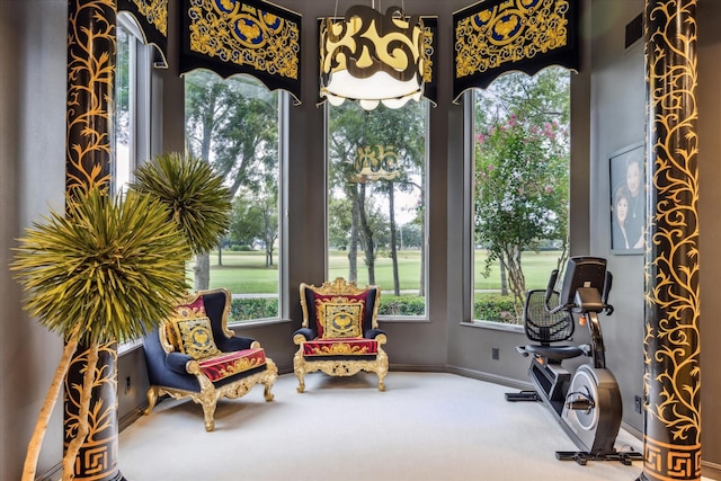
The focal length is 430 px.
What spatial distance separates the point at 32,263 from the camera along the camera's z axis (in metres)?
1.77

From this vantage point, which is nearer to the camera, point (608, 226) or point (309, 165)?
point (608, 226)

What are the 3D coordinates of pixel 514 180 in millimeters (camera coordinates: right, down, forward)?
(1604, -623, 4516)

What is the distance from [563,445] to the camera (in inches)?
123

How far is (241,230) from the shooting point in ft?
15.8

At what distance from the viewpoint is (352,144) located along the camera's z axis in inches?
203

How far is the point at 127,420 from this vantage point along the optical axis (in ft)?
11.3

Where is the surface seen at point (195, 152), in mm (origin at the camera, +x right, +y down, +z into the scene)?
(-1696, -903, 4449)

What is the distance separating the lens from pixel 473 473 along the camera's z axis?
2729 mm

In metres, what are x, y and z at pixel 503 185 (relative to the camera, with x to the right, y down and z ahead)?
(1.51, -0.58, 4.59)

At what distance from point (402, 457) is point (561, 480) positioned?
0.99 metres

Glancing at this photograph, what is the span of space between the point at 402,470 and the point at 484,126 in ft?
11.6

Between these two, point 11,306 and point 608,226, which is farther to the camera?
point 608,226

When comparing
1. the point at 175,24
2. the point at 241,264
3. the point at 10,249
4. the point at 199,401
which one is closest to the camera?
the point at 10,249

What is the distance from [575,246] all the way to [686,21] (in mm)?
2049

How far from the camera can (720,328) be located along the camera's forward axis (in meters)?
2.68

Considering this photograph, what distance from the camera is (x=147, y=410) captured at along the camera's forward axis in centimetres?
362

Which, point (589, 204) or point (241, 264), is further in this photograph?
point (241, 264)

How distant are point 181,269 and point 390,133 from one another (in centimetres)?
359

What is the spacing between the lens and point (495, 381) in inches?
178

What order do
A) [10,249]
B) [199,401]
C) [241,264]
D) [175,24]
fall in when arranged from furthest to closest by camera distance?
[241,264] > [175,24] > [199,401] > [10,249]

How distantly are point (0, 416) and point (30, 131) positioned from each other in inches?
58.5

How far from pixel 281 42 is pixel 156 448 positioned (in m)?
4.07
